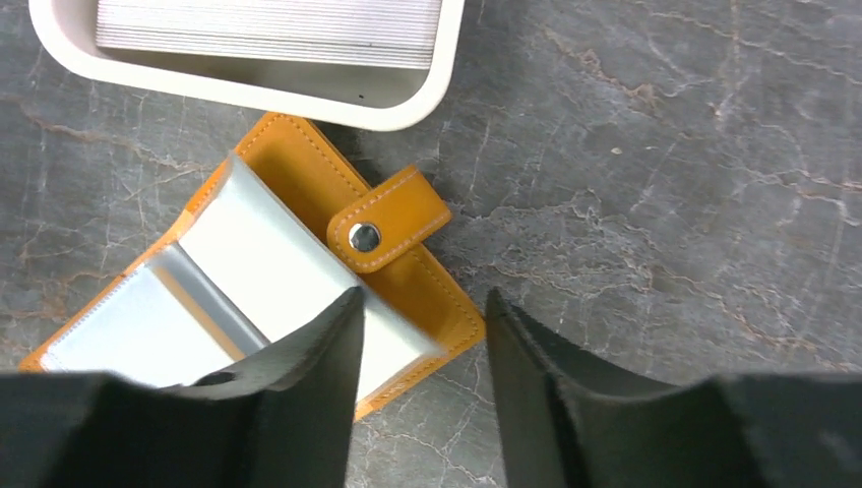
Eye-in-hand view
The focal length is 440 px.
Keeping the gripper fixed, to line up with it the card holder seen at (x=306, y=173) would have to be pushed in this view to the right.
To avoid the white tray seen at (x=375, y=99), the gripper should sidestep right.
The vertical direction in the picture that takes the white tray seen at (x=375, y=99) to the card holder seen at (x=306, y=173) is down.
